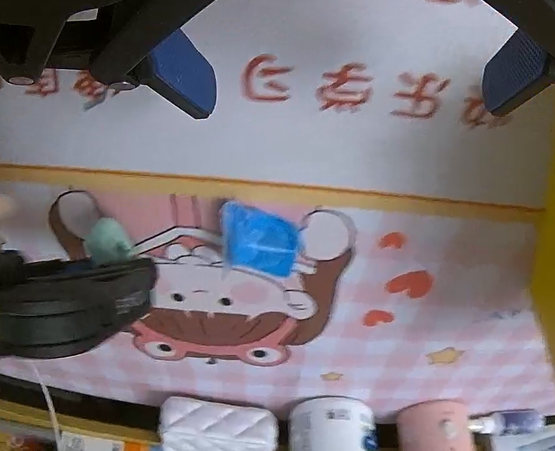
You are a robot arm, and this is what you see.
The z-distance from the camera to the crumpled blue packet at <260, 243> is 26.8 centimetres.
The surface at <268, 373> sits 43.5 centimetres from the camera.
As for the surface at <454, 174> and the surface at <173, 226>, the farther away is the surface at <173, 226>.
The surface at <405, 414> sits 49.0 centimetres from the camera.
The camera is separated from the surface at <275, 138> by 24.0 centimetres.
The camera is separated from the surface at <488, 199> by 26.1 centimetres.
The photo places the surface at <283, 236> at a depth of 27.5 centimetres.
